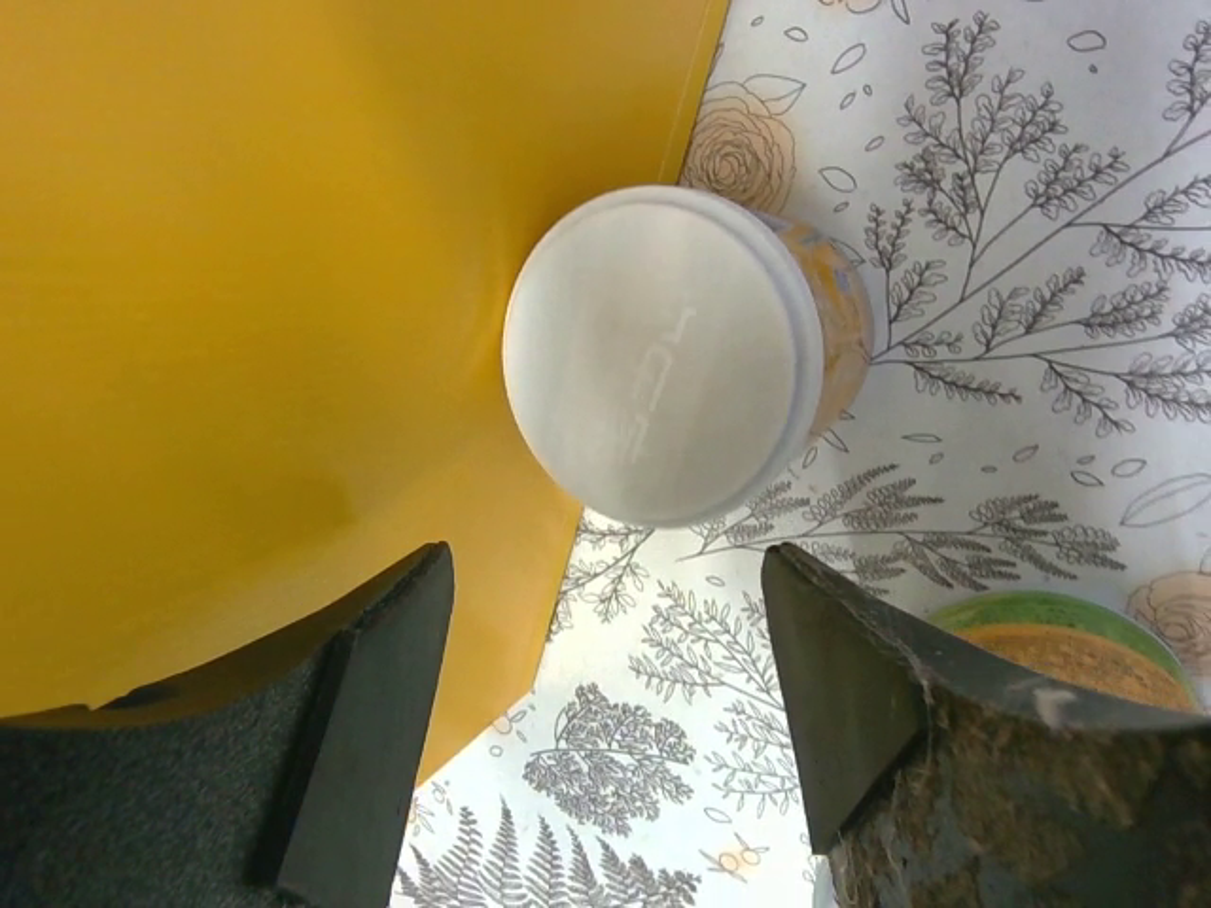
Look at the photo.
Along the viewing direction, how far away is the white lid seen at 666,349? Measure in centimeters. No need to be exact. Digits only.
14

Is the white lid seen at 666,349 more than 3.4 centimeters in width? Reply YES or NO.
YES

